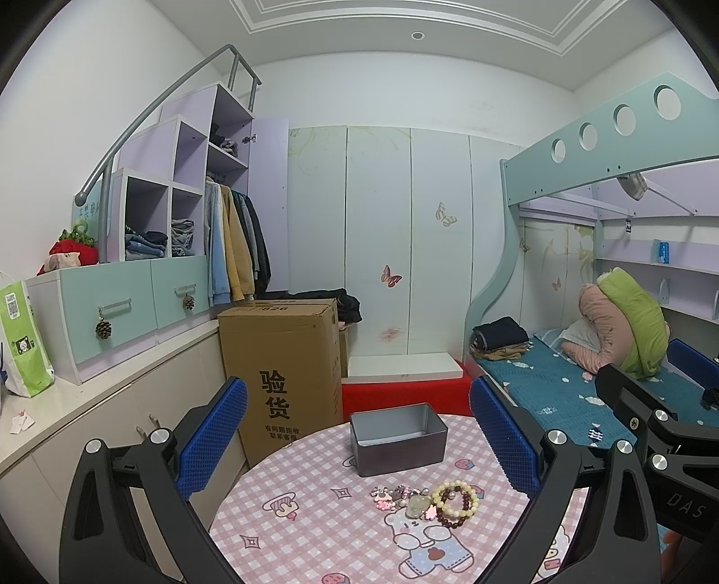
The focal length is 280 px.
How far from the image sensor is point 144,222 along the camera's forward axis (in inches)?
32.00

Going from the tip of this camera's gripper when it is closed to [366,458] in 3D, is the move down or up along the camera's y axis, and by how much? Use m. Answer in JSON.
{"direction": "down", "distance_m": 0.198}

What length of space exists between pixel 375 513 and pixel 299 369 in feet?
2.507

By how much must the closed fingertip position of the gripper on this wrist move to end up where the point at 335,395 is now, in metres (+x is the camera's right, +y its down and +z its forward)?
(-0.108, 0.355, 0.972)

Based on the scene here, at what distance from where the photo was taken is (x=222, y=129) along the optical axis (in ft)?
4.628

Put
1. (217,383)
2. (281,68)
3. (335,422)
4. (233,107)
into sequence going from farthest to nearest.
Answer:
(281,68) → (233,107) → (335,422) → (217,383)

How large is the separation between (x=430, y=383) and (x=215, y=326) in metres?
1.104

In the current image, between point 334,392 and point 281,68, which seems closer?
point 334,392

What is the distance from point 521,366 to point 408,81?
1.984 meters

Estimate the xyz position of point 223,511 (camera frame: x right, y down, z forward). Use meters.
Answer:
(-0.193, 0.294, 0.270)

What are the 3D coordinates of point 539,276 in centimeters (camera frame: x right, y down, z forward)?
(124.3, -17.0, 165.2)

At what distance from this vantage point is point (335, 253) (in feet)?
5.488

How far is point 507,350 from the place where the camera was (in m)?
1.438

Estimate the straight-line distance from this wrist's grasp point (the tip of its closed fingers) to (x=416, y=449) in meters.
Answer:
0.323

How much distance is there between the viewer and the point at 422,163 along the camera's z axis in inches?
61.72

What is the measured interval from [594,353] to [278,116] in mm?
2438

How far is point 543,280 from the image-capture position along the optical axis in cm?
165.5

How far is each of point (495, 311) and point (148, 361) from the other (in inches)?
73.12

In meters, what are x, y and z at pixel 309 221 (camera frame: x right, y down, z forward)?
(-0.315, -0.491, 1.639)

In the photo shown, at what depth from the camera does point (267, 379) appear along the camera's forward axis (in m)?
1.028

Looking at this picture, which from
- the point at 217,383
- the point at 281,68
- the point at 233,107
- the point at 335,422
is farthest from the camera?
the point at 281,68

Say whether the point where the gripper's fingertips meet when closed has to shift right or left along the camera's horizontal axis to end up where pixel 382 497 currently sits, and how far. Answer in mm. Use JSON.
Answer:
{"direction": "right", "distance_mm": 30}

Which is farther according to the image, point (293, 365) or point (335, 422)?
point (335, 422)

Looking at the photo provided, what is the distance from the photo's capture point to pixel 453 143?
1.537 meters

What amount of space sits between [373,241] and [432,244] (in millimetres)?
364

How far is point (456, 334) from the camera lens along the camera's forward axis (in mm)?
1742

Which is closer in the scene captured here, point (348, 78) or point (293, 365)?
point (293, 365)
